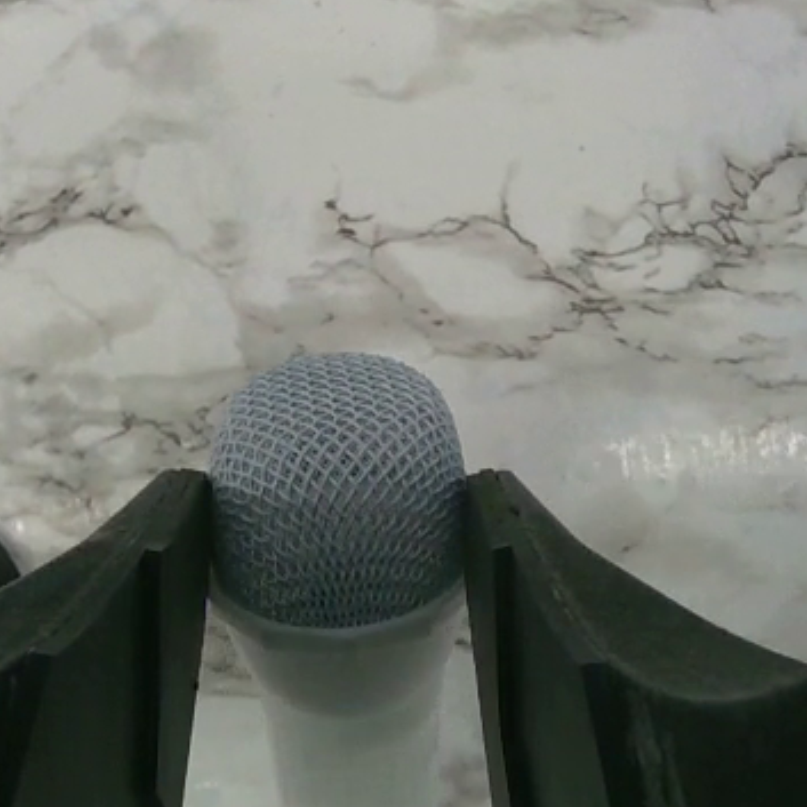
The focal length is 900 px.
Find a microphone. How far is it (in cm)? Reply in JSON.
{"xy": [334, 451], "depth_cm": 13.9}
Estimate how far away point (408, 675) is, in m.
0.151
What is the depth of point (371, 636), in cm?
14.1
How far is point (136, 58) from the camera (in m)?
0.288
